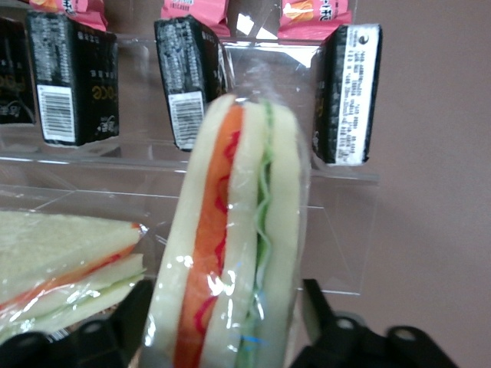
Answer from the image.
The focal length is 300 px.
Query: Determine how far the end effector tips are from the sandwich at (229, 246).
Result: about 5.5 cm
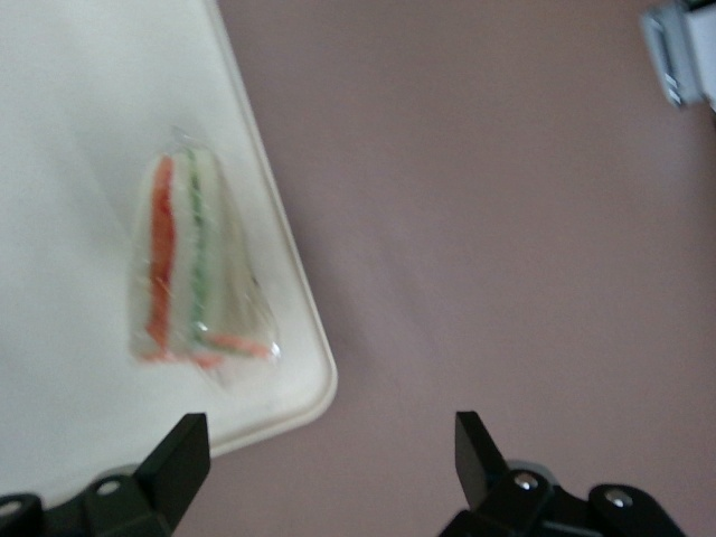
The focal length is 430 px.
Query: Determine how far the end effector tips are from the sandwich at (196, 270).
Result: about 12.3 cm
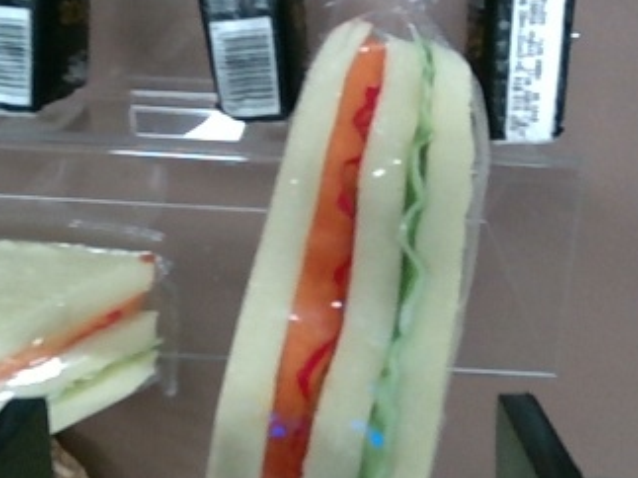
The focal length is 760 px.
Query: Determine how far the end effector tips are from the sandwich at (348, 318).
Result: about 3.4 cm
